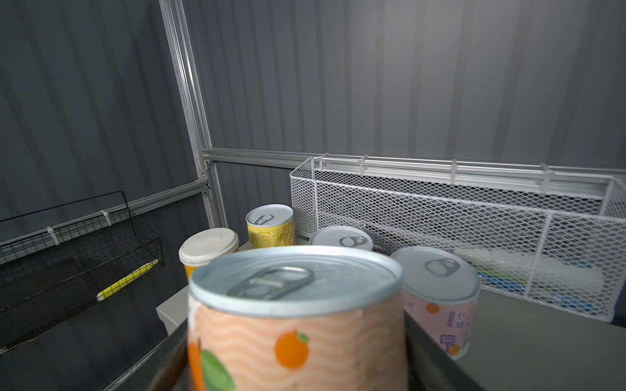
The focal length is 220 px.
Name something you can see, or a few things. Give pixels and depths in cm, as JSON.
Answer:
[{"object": "pink can", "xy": [437, 297], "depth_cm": 17.8}]

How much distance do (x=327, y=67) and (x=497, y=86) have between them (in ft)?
0.851

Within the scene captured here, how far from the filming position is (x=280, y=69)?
47.1cm

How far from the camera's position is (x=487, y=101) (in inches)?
11.88

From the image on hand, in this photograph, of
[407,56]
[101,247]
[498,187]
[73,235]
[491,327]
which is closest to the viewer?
[491,327]

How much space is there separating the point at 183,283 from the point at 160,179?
0.328 m

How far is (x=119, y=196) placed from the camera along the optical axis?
0.544 m

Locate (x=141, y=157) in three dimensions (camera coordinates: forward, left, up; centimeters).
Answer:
(57.5, 41.7, 8.0)

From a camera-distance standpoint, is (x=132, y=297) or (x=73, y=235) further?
(x=132, y=297)

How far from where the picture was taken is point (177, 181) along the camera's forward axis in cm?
65.6

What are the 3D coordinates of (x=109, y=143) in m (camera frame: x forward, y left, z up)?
(0.518, 0.453, 0.104)

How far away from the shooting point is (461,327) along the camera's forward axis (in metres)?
0.179

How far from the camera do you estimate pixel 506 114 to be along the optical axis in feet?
0.967

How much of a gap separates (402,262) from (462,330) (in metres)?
0.064

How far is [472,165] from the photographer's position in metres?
0.325

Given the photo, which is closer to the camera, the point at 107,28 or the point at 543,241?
the point at 543,241

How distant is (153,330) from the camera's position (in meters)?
0.652

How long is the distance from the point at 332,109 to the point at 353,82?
59 millimetres
